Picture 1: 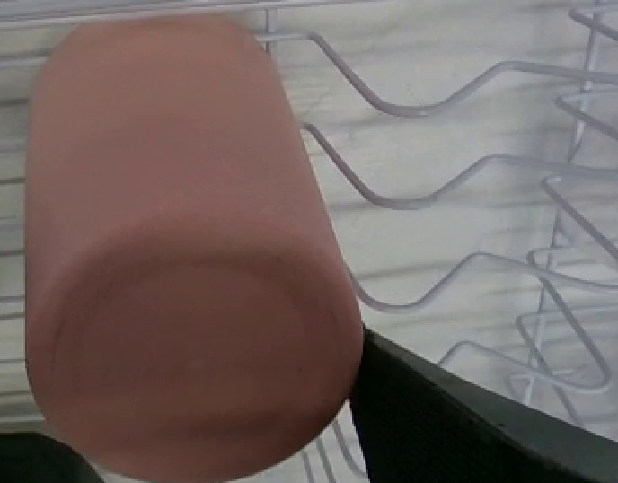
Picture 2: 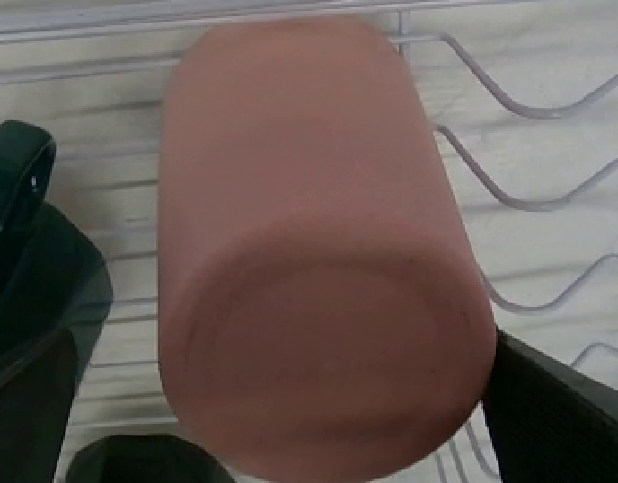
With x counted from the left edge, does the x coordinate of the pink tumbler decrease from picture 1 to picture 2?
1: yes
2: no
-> 2
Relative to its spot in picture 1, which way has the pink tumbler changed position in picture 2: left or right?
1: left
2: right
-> 2
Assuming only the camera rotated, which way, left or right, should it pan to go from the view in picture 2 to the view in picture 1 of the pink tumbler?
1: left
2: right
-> 2
